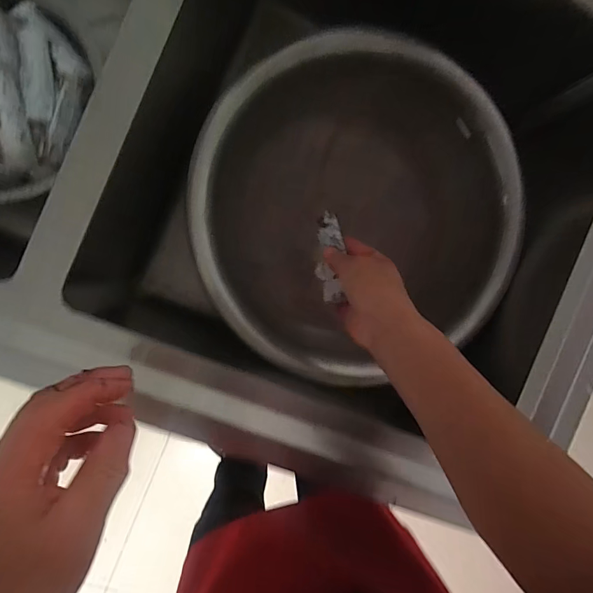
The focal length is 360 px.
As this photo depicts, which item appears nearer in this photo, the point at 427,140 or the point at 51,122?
the point at 51,122

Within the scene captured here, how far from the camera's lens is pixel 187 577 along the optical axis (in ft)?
1.963

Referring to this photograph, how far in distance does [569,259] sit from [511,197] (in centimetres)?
12.5

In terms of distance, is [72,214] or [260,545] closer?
[72,214]

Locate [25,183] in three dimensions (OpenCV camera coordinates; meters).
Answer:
(-0.355, -0.148, 0.477)

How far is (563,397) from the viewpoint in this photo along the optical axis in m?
0.435

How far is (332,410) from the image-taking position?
1.629 ft

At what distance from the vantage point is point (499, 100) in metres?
0.686

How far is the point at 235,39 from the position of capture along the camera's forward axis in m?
0.559

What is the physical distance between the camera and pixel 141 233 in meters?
0.546

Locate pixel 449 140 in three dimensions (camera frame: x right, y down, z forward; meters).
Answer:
(0.229, -0.234, 0.546)

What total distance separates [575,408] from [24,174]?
744 millimetres

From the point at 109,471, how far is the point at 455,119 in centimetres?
58.3

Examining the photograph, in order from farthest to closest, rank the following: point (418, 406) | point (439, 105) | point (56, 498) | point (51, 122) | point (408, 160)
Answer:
point (408, 160) > point (439, 105) > point (51, 122) > point (418, 406) > point (56, 498)

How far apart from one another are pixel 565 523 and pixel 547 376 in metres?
0.191

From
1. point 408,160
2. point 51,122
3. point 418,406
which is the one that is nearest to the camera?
point 418,406

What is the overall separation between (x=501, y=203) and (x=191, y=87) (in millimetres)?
483

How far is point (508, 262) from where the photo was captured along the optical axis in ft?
1.723

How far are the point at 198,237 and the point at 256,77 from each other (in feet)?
0.692

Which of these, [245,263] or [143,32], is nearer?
[143,32]

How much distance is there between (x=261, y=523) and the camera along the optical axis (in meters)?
0.591

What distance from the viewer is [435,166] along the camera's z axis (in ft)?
1.880

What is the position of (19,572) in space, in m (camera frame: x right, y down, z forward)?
(-0.142, 0.141, 0.186)
